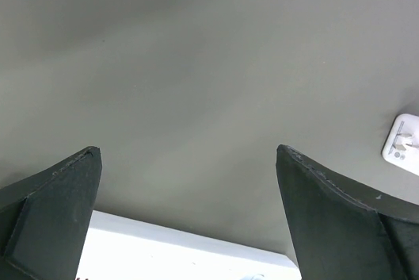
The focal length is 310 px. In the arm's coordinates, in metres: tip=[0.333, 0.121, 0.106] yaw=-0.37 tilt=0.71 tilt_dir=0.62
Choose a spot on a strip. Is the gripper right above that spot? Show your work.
Strip: at (166, 252)
Spot straight below the gripper: (136, 108)
Error right in the image ≈ 0.010 m
Error up in the image ≈ -0.113 m
Image right, in the arm's axes = (cos(yaw), sin(yaw)) = (cos(-0.37), sin(-0.37)) = (0.932, -0.362)
Image up, in the arm's axes = (-sin(yaw), cos(yaw)) = (0.362, 0.932)
Move = error right × image right + error up × image up = 0.010 × (0.932, -0.362) + (-0.113) × (0.362, 0.932) = (-0.032, -0.109) m
Target = tip + move = (0.333, 0.121) + (-0.032, -0.109) = (0.301, 0.012) m
Length of the move = √((-0.032)² + (-0.109)²) = 0.114 m
Lined up (within 0.02 m)? 0.114 ≥ 0.02, so no
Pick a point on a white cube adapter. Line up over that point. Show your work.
White cube adapter: at (411, 144)
Spot straight below the gripper: (136, 108)
Error right in the image ≈ 0.284 m
Error up in the image ≈ -0.066 m
Image right, in the arm's axes = (cos(yaw), sin(yaw)) = (cos(-0.37), sin(-0.37)) = (0.932, -0.362)
Image up, in the arm's axes = (-sin(yaw), cos(yaw)) = (0.362, 0.932)
Move = error right × image right + error up × image up = 0.284 × (0.932, -0.362) + (-0.066) × (0.362, 0.932) = (0.241, -0.164) m
Target = tip + move = (0.333, 0.121) + (0.241, -0.164) = (0.574, -0.043) m
Length of the move = √(0.241² + (-0.164)²) = 0.292 m
Lined up already (within 0.02 m)? 0.292 ≥ 0.02, so no
